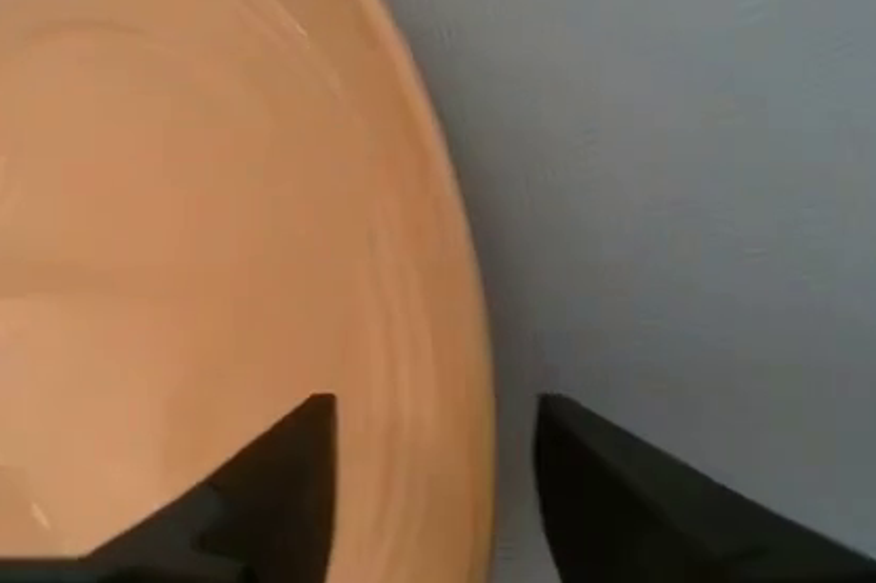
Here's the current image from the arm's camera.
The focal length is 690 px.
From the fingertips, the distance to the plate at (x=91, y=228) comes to 10.3 centimetres.
